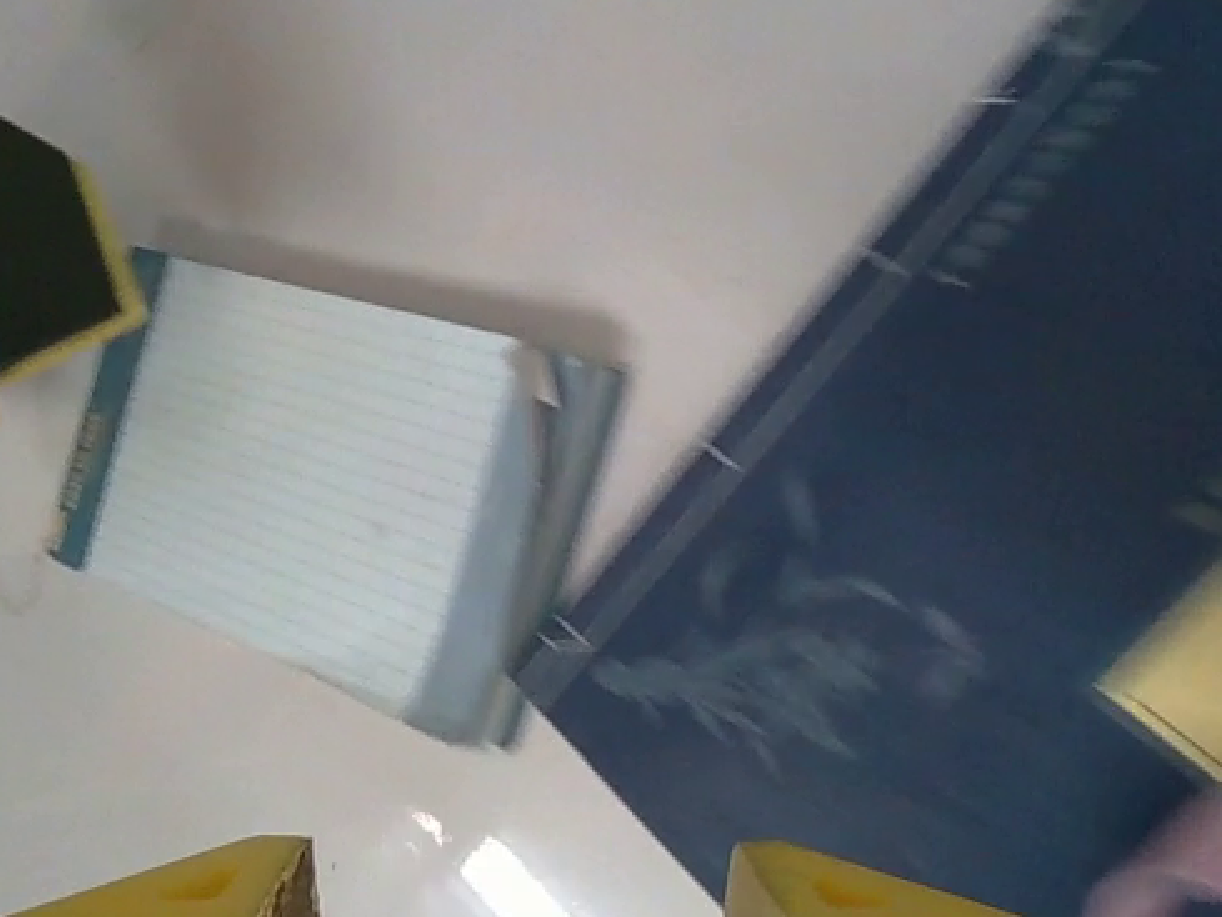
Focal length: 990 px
### How wide does the hand have to open to take the teal-edged notepad? Give it in cm.
Best guess: 8.9 cm.

### What's nearer the camera in this picture, the teal-edged notepad or the dark blue booklet?
It's the dark blue booklet.

